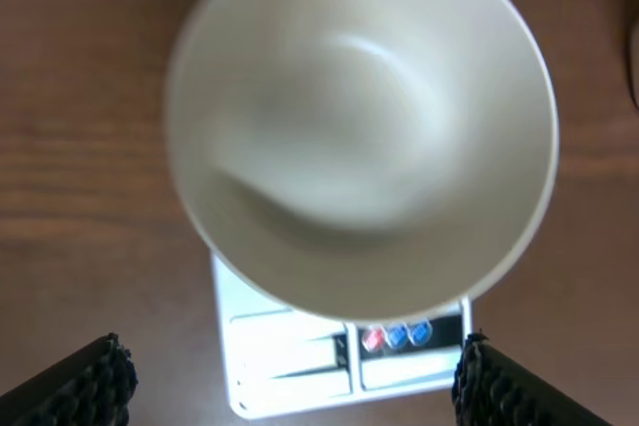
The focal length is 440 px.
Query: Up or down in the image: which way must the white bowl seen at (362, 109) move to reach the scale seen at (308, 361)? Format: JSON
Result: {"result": "down"}
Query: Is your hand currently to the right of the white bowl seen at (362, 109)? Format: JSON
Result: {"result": false}
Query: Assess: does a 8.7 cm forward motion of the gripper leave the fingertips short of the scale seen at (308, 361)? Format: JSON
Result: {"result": true}
